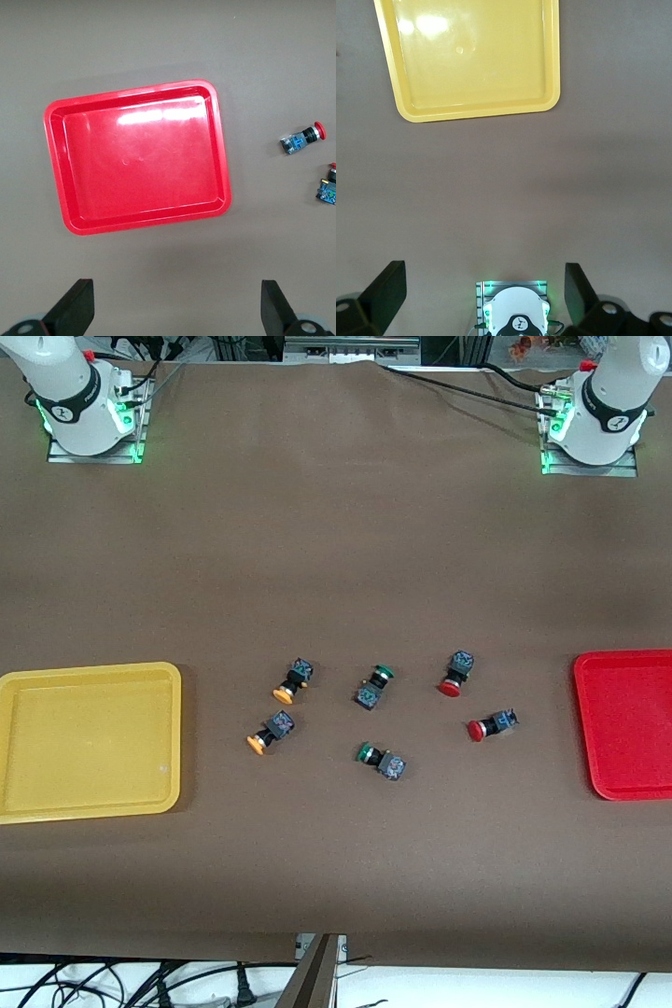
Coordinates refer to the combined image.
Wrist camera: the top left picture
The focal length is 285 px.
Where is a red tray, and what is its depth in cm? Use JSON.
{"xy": [139, 157], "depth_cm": 56.8}
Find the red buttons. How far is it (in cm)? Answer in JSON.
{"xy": [302, 138], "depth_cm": 54.1}
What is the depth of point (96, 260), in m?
0.596
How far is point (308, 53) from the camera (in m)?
0.547
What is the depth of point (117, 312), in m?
0.611
